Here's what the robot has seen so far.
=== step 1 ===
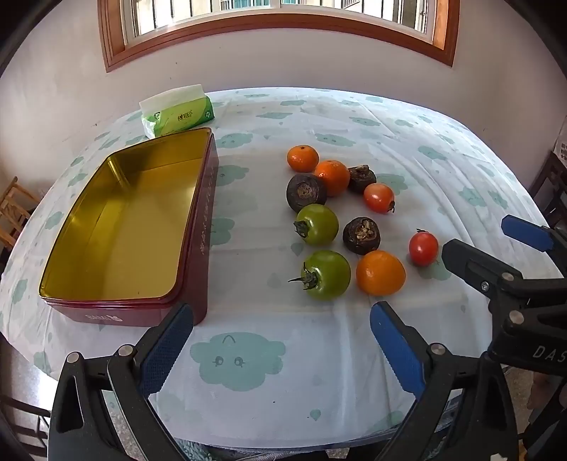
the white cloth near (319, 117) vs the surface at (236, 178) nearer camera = the surface at (236, 178)
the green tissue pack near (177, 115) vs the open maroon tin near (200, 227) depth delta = 0.16 m
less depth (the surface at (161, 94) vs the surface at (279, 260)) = the surface at (279, 260)
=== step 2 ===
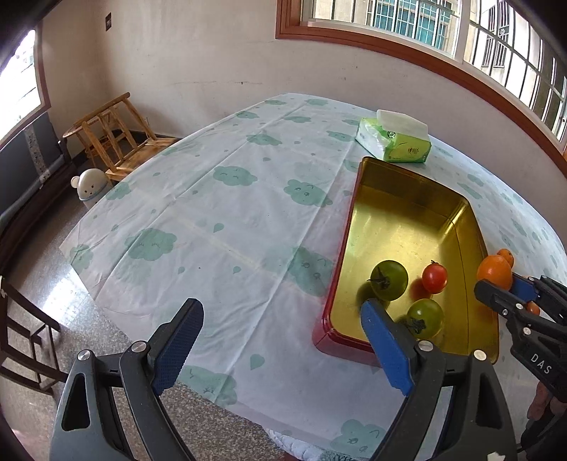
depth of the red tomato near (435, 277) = 0.18 m
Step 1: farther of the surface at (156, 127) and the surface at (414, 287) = the surface at (156, 127)
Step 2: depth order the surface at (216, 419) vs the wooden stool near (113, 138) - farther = the wooden stool near (113, 138)
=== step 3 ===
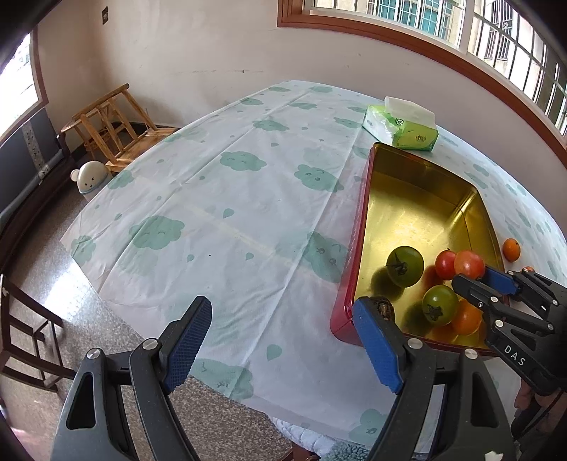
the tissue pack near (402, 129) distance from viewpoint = 0.30 m
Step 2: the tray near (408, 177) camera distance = 0.25 m
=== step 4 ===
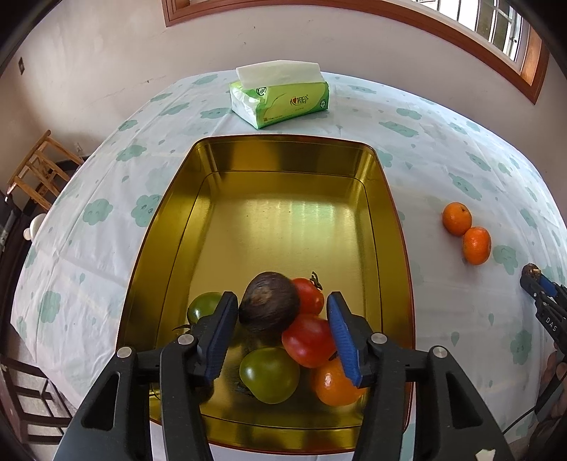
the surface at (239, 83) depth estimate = 0.26 m
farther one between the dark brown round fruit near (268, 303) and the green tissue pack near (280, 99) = the green tissue pack
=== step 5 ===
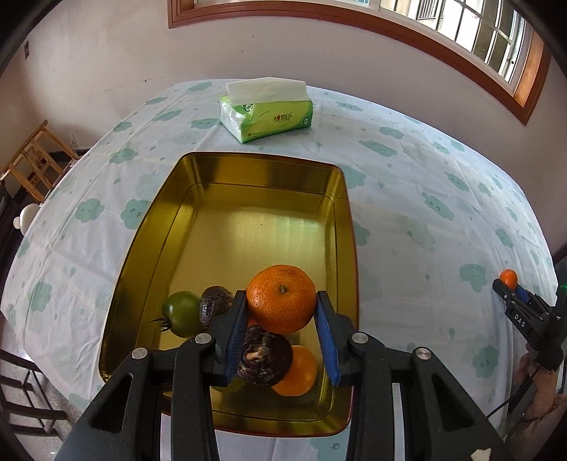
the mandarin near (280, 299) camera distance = 0.10 m
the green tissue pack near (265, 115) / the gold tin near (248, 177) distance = 0.12 m
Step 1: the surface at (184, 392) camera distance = 0.12 m
